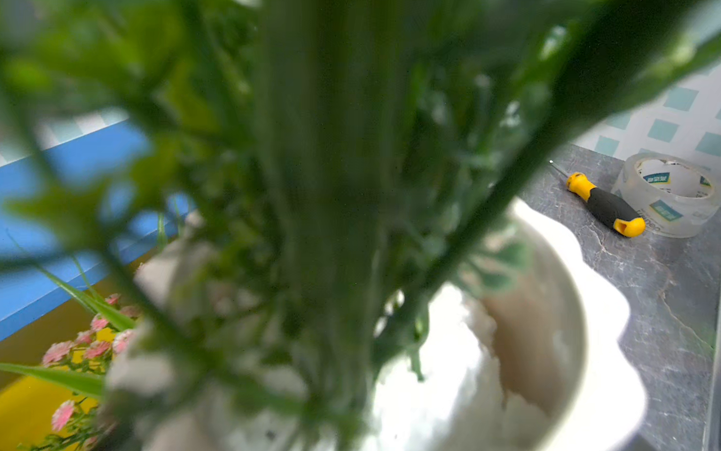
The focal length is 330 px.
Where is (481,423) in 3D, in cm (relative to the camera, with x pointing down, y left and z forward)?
(3.7, -2.4, 6.9)

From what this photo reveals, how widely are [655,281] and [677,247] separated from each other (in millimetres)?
68

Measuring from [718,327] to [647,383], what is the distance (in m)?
0.106

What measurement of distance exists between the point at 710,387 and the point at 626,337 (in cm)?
6.1

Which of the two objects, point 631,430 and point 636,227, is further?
point 636,227

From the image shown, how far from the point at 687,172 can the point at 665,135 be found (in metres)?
0.114

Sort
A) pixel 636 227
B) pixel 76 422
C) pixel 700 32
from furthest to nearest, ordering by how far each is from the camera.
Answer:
1. pixel 636 227
2. pixel 76 422
3. pixel 700 32

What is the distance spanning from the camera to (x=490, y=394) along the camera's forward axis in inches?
2.87

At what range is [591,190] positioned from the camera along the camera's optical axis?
0.426m

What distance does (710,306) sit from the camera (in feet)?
1.074

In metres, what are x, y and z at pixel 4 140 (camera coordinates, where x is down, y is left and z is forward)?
(-0.108, 0.475, 0.440)

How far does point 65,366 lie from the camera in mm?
158

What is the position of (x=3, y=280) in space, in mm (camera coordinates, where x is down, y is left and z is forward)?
(31, 223, 215)

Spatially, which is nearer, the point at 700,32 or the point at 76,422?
the point at 700,32

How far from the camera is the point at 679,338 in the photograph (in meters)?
0.308

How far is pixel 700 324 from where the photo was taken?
0.316m

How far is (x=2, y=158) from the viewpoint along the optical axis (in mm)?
448

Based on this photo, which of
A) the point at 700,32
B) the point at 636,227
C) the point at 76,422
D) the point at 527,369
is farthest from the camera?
the point at 636,227

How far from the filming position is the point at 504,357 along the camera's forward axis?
0.079 meters

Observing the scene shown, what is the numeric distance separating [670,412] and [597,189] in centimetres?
24.7

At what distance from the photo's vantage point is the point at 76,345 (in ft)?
0.545

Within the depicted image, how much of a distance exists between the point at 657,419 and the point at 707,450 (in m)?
0.030
